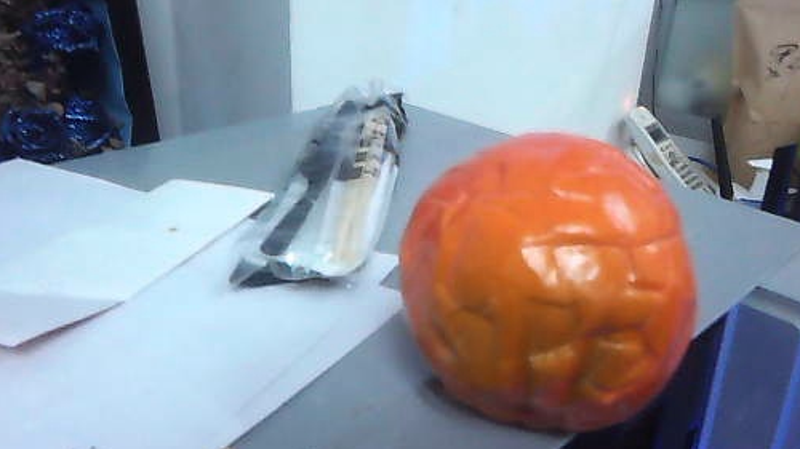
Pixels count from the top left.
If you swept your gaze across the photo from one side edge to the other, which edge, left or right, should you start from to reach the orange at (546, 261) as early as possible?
right
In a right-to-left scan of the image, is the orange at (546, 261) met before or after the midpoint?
before
